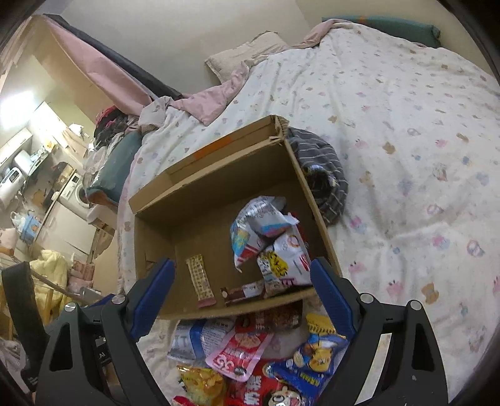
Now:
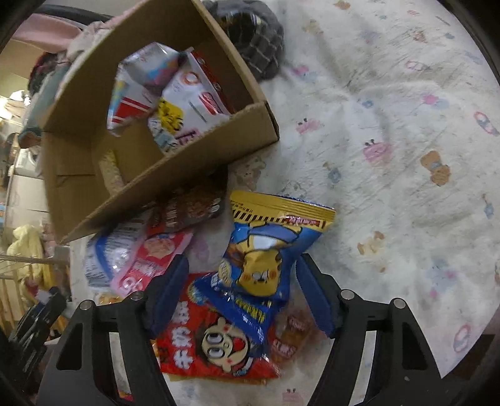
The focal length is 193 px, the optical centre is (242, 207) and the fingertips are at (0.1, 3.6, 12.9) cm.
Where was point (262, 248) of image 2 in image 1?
[325, 346]
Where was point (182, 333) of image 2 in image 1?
[253, 396]
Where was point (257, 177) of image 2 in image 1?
[321, 303]
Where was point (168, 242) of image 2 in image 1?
[255, 338]
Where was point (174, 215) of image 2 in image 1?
[262, 321]
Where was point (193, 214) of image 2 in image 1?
[278, 323]
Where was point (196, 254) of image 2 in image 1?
[272, 347]
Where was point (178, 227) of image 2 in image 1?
[266, 330]
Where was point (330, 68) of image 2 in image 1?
[376, 220]
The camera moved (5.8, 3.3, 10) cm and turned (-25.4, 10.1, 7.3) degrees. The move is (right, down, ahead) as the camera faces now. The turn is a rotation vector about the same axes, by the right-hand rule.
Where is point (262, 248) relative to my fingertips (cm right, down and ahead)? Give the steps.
Same point in image 1: (325, 346)
Lens distortion: too large to triangulate
Estimated depth ≈ 11.1 cm
Right of the camera = (x - centre x) · depth / focal length = (262 - 242) · 11.1 / 193 = 1.2 cm
Down from the camera = (y - centre y) · depth / focal length = (248 - 207) · 11.1 / 193 = 2.4 cm
From the fingertips = (right, down, depth) - fingertips = (1.2, 2.4, 11.1) - (0.1, 3.6, 12.9) = (1.1, -1.2, -1.8) cm
Would the fingertips close on that exact spot? maybe
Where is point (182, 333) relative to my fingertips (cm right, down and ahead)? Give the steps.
Same point in image 1: (253, 396)
Lens distortion: too large to triangulate
Estimated depth ≈ 14.2 cm
Right of the camera ≈ -5.4 cm
Down from the camera ≈ 11.5 cm
From the fingertips = (right, down, depth) - fingertips = (-5.4, 11.5, 14.2) - (0.1, 3.6, 12.9) = (-5.5, 7.9, 1.3) cm
Would the fingertips close on that exact spot? no
